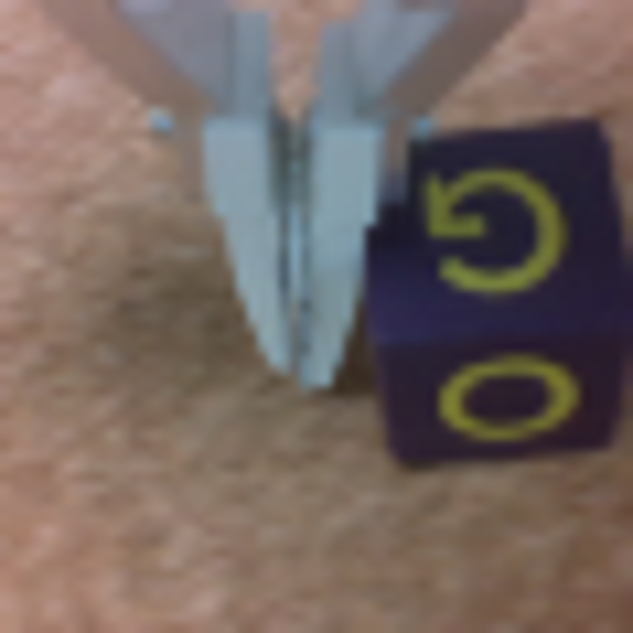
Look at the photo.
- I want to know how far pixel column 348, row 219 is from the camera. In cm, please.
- 16 centimetres.
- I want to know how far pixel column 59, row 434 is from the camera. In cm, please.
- 19 centimetres.
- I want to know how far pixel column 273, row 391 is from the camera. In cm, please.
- 19 centimetres.
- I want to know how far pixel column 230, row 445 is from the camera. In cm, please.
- 19 centimetres.
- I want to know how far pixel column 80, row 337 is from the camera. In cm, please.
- 20 centimetres.
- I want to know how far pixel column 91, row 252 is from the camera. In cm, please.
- 21 centimetres.
